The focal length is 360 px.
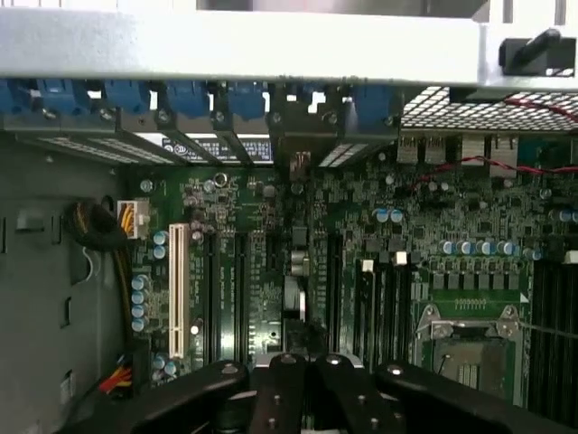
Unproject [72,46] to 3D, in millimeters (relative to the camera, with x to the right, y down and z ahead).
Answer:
(-52, -42, 85)

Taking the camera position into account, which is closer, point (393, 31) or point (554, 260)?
point (393, 31)

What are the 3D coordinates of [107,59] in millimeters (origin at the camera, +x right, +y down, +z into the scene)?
(-44, -39, 86)

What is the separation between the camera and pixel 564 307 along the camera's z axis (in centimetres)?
24.2

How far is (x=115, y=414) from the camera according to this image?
0.079m

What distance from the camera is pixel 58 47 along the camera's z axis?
8.5 cm

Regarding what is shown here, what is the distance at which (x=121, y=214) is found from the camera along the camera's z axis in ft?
0.688

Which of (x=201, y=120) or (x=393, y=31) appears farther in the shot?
(x=201, y=120)

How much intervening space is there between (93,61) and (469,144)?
0.657 feet

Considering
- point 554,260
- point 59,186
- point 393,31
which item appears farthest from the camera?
point 554,260

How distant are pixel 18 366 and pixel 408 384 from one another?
156 millimetres

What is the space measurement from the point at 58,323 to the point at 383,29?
0.620 ft

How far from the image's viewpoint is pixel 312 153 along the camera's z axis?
6.85 inches

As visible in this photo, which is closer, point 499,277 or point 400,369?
point 400,369

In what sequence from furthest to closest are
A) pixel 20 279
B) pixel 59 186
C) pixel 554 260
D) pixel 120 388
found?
pixel 554 260 → pixel 120 388 → pixel 59 186 → pixel 20 279

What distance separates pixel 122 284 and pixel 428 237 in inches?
8.13

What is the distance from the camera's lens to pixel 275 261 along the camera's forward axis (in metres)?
0.237

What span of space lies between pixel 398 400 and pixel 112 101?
0.127 m

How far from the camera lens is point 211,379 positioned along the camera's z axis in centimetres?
9.5

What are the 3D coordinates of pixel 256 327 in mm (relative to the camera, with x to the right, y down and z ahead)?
(-21, 72, 240)

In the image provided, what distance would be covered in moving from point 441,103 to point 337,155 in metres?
0.051

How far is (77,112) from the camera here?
12.2 centimetres

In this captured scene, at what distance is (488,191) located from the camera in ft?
0.791
